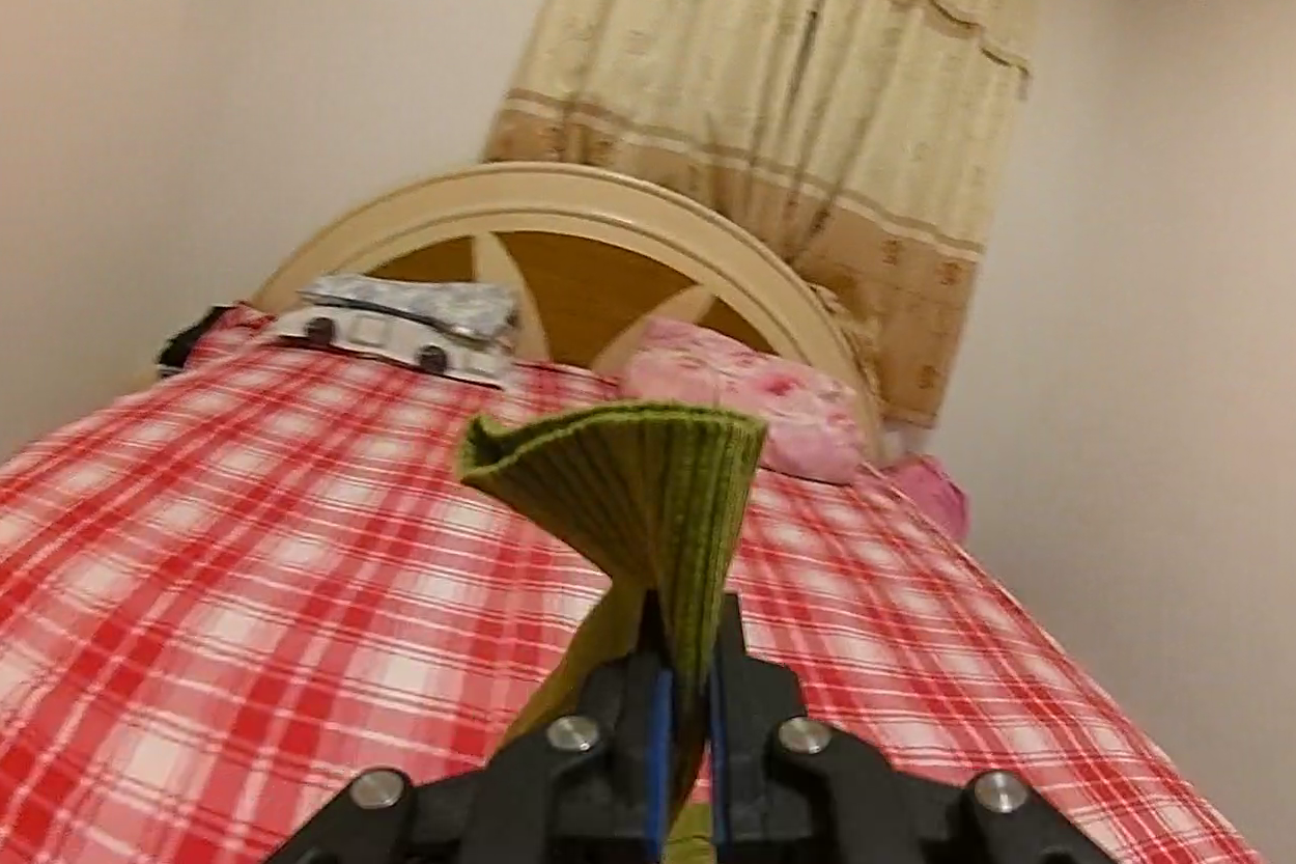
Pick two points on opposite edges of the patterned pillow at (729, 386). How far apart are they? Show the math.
Real span ≈ 60.8 cm
Opposite edges: (642, 342), (864, 454)
Span in pixels = √((864 - 642)² + (454 - 342)²) = 249 px
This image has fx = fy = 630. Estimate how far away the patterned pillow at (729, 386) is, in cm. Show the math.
Depth = focal length · real span / span in pixels = 630 · 60.8 / 249 = 153.8 cm
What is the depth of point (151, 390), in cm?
76.3
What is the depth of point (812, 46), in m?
1.483
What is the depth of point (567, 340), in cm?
163.7
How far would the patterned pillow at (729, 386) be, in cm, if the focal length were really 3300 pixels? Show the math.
Depth = focal length · real span / span in pixels = 3300 · 60.8 / 249 = 805.8 cm
